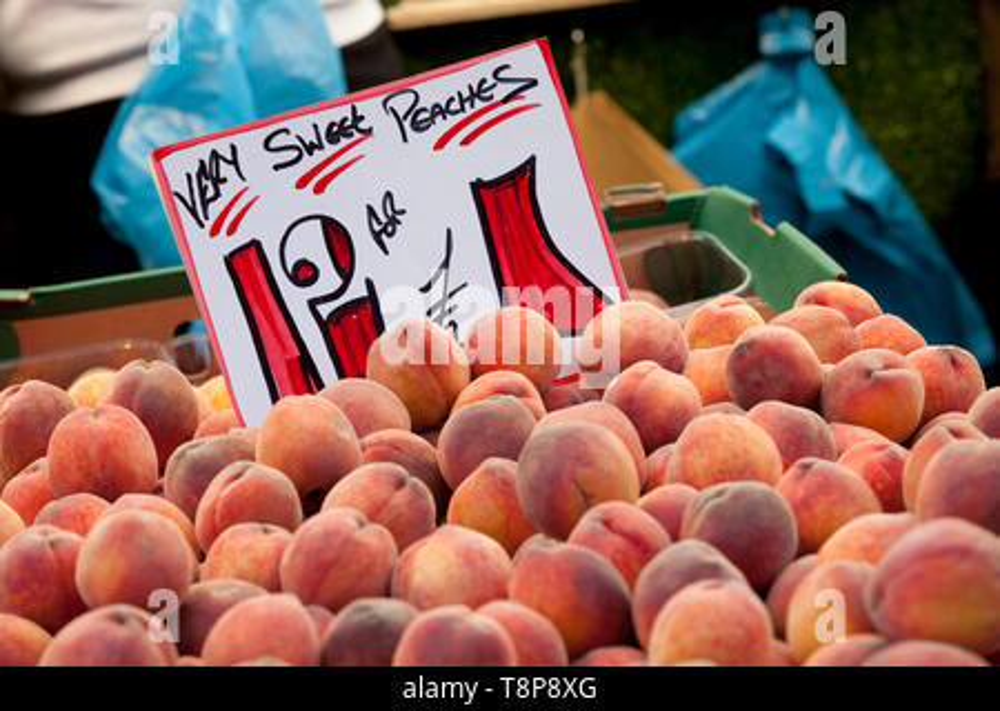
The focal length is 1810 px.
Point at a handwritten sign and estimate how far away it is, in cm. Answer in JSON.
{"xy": [387, 223], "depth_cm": 136.2}
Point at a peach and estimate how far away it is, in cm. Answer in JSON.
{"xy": [112, 641], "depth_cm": 89.6}
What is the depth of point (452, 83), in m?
1.379
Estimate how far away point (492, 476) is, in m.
1.036
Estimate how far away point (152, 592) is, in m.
0.964
